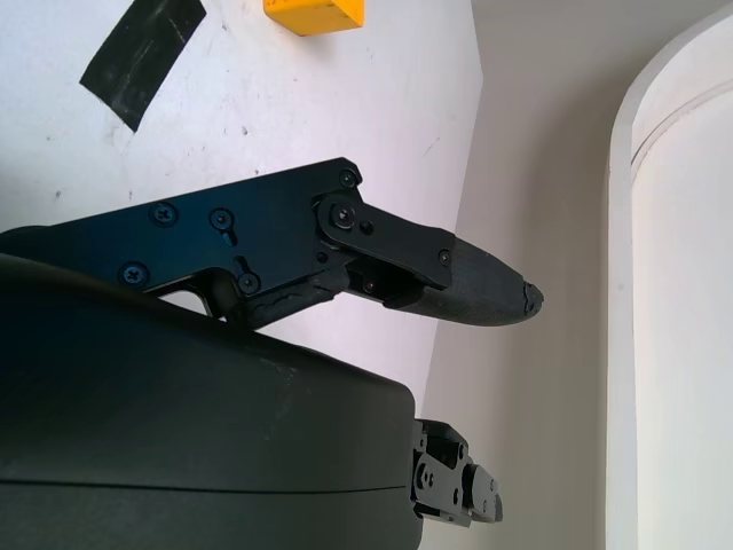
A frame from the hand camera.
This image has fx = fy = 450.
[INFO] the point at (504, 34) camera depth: 42.6 inches
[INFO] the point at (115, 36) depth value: 7.5 inches
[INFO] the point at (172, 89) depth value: 8.7 inches
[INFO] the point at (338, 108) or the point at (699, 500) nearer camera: the point at (338, 108)
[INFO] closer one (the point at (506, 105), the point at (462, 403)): the point at (462, 403)
